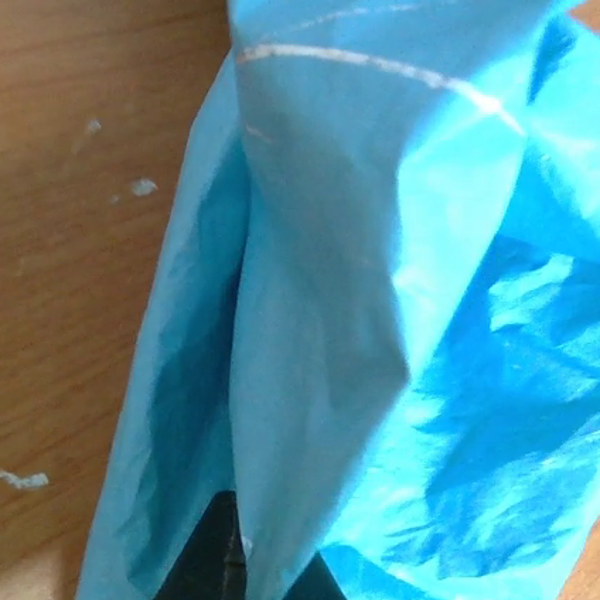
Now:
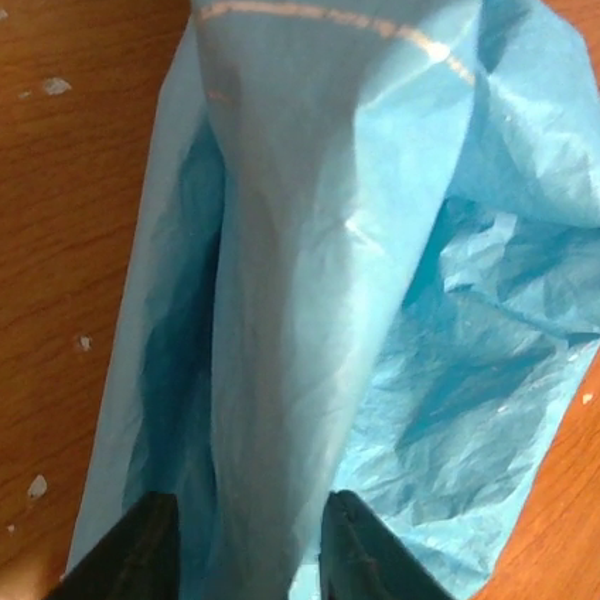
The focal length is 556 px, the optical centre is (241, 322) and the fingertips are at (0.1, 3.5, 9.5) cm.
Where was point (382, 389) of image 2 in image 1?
[418, 430]
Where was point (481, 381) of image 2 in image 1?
[527, 429]
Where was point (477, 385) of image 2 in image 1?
[522, 433]
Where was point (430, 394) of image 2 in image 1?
[470, 439]
